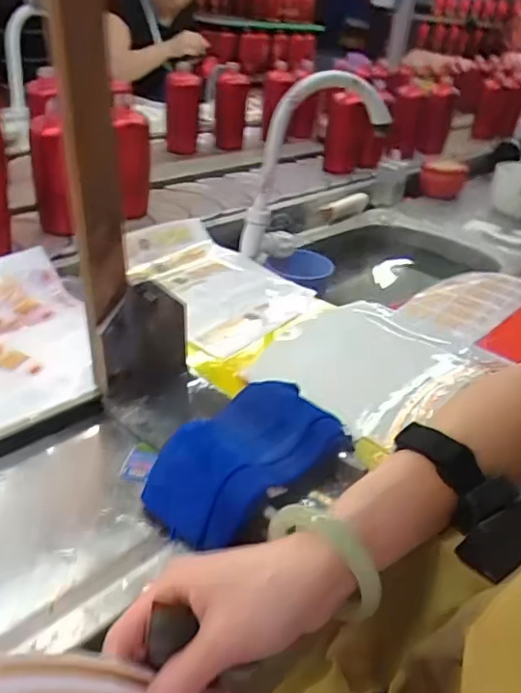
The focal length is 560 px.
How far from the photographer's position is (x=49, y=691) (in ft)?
0.865

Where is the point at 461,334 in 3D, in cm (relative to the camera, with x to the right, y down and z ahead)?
(26.2, -1.5, 73.2)

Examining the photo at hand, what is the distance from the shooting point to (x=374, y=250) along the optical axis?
3.545ft

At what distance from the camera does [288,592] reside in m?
0.298

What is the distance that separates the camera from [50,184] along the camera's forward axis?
2.885 ft

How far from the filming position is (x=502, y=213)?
1264mm

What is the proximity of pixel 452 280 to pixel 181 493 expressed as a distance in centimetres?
63.2

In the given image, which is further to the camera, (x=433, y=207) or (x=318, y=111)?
(x=318, y=111)

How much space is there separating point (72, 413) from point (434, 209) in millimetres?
1013

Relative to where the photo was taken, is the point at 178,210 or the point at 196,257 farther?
the point at 178,210

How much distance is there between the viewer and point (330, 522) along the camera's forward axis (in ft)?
1.064

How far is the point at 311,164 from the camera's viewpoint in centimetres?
139.5

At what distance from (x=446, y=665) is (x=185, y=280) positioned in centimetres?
59.7

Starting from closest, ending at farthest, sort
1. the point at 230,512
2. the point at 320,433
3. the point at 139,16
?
the point at 230,512
the point at 320,433
the point at 139,16

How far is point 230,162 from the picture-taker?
1250 millimetres

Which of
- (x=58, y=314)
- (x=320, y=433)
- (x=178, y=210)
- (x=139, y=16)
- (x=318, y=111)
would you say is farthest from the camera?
(x=139, y=16)

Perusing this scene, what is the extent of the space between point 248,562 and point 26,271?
0.549m

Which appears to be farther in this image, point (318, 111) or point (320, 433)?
point (318, 111)

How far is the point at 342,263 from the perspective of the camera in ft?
3.361

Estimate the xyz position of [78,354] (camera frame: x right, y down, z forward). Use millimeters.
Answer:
(-199, 8, 618)

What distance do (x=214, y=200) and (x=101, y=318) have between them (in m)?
0.683

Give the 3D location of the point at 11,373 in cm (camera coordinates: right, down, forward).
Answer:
(-26.3, 2.8, 59.4)

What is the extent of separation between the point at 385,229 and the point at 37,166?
65.7cm
